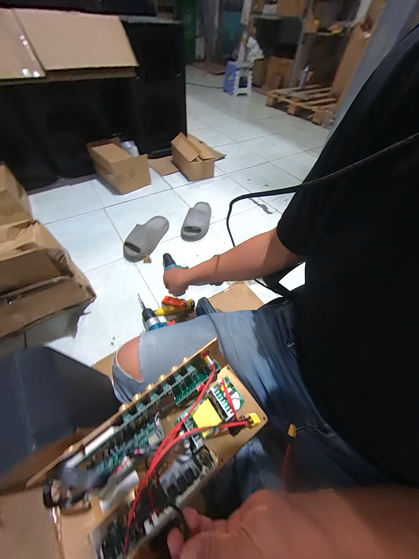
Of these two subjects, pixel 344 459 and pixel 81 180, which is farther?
pixel 81 180

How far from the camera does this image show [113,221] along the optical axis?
98.6cm

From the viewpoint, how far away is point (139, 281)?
785 mm

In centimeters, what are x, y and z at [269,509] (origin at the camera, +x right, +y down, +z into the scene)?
(6.0, 22.7, 19.2)

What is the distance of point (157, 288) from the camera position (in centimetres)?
76.1

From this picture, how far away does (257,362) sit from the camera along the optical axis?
37.4cm

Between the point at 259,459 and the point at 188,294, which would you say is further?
the point at 188,294

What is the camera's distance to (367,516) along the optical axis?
18.8 centimetres

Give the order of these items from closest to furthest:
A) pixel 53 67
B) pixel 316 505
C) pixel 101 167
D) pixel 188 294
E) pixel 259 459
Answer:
pixel 316 505 < pixel 259 459 < pixel 188 294 < pixel 53 67 < pixel 101 167

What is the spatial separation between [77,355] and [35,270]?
0.276m

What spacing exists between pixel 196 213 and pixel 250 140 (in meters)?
1.374

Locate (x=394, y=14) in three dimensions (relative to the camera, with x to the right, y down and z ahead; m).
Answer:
(0.685, -0.984, 0.725)

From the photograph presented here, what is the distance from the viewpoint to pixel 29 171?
120.2 cm

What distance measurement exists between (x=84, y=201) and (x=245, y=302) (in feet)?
3.361

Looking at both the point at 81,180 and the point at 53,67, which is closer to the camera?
the point at 53,67

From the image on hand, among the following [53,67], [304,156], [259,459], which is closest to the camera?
[259,459]

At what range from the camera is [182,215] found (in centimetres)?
112.7

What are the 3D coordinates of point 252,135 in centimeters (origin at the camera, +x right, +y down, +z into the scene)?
(41.7, -139.8, 190.0)

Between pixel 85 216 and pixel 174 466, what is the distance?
1.121m

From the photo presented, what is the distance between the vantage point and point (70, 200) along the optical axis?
1097mm

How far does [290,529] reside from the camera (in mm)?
179

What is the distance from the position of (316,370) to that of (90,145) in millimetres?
1465

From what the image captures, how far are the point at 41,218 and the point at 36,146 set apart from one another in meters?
0.493
